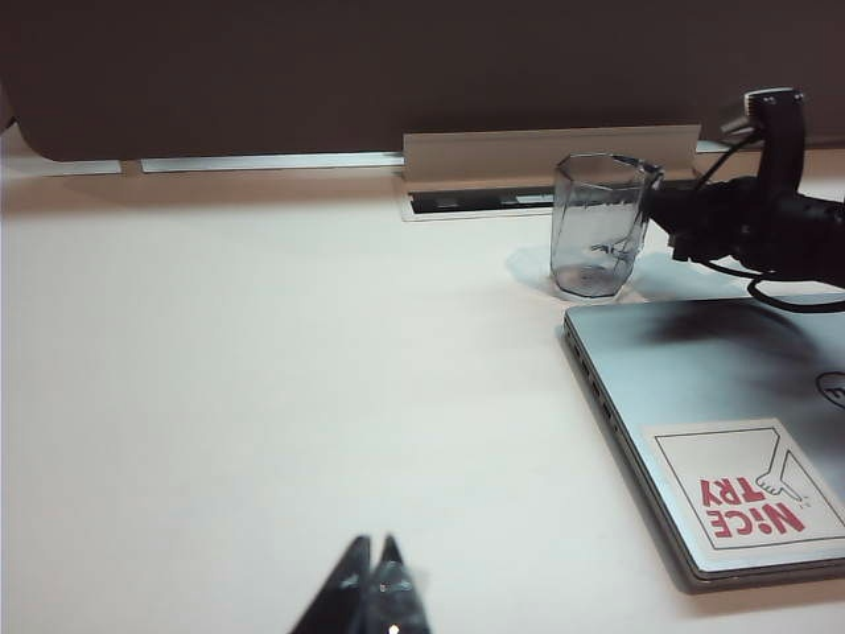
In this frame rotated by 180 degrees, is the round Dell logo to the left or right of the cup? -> left
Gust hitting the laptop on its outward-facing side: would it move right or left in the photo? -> left
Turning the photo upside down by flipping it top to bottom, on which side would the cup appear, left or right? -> right
